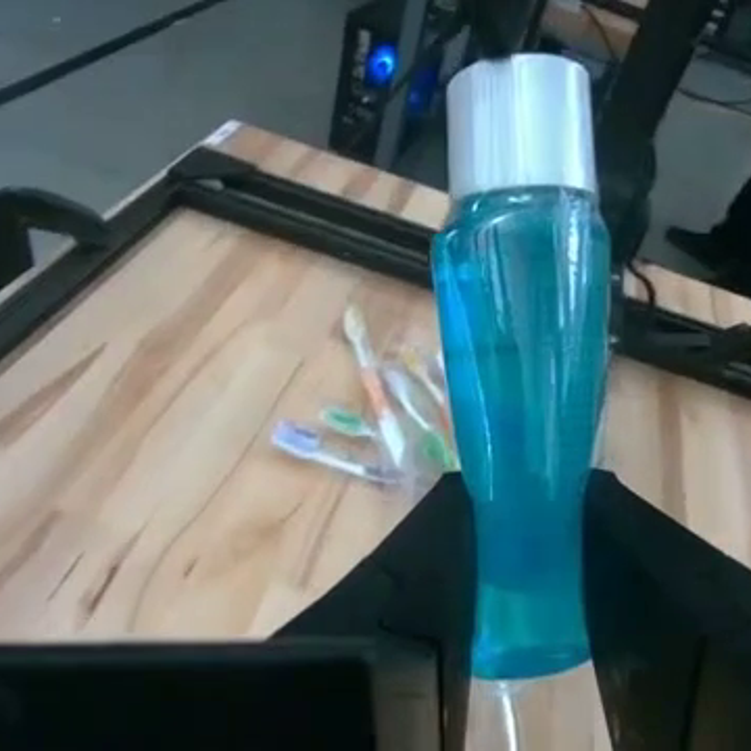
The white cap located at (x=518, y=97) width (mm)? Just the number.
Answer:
20
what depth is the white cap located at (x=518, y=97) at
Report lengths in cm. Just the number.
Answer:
9.2
